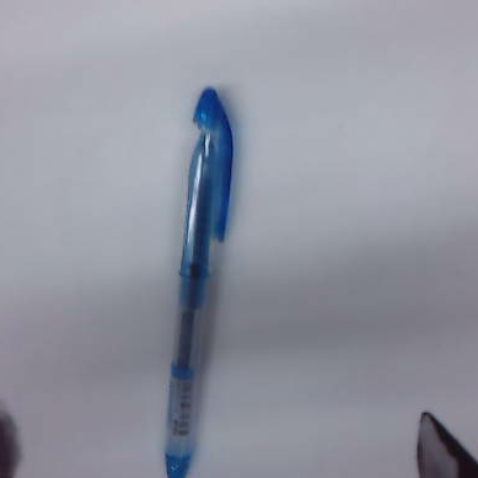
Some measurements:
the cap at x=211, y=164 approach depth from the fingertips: 11.8 centimeters
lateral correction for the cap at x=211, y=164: left
